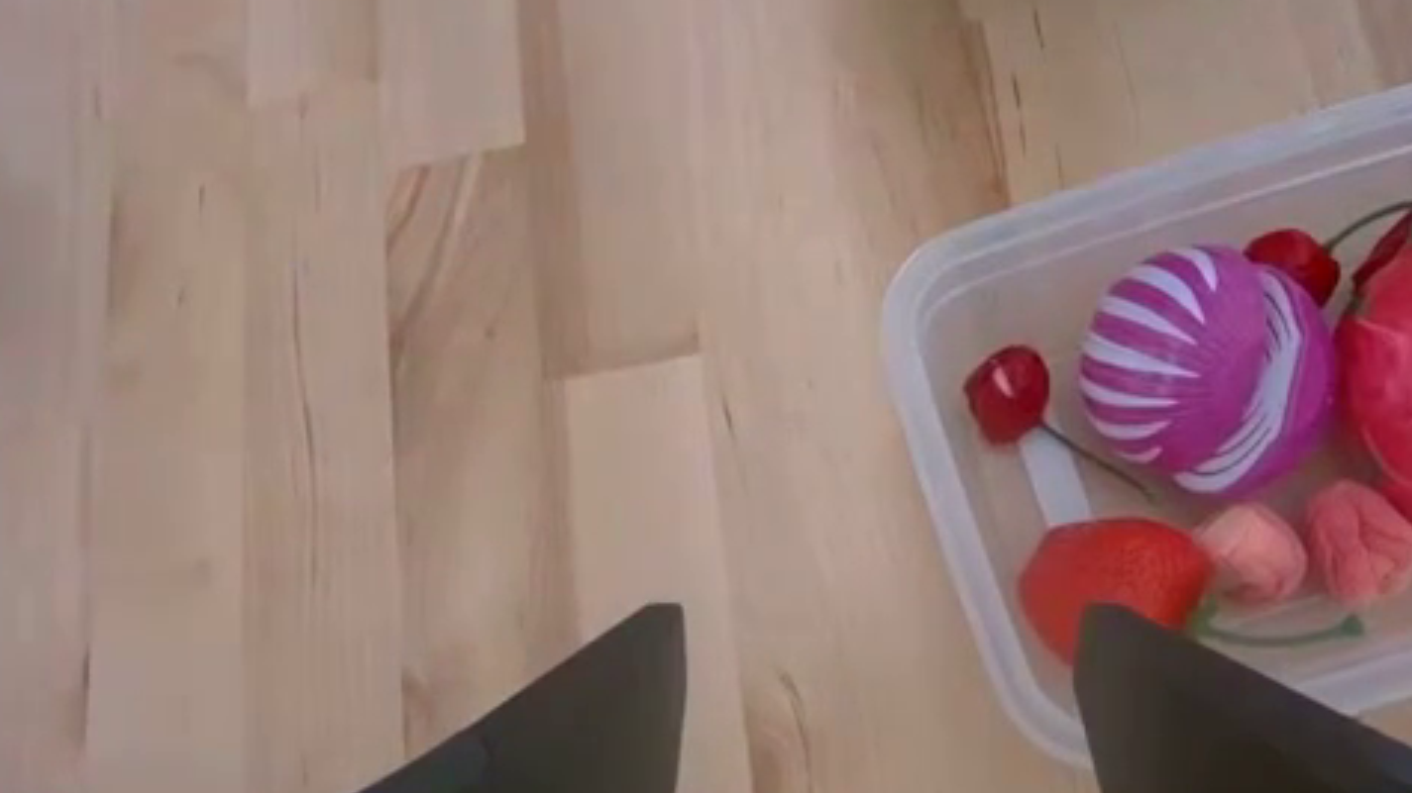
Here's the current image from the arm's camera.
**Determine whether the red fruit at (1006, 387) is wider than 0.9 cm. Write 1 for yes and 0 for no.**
1

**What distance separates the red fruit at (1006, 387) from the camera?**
24.2 cm

